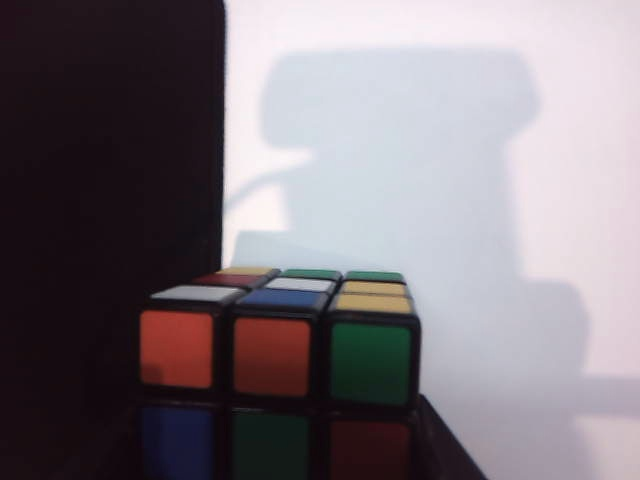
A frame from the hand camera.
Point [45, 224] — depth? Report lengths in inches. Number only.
5.9
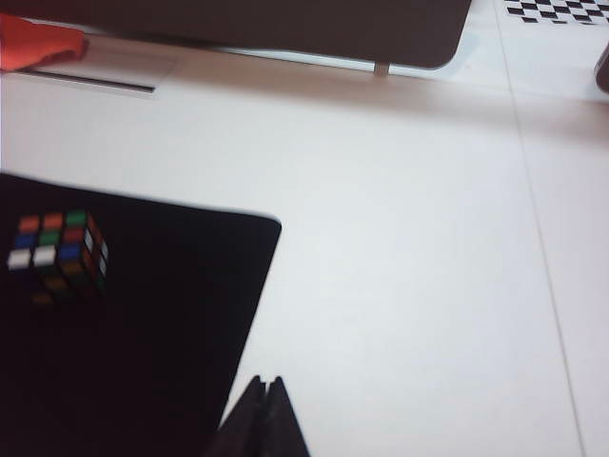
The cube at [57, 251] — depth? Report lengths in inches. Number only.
14.0
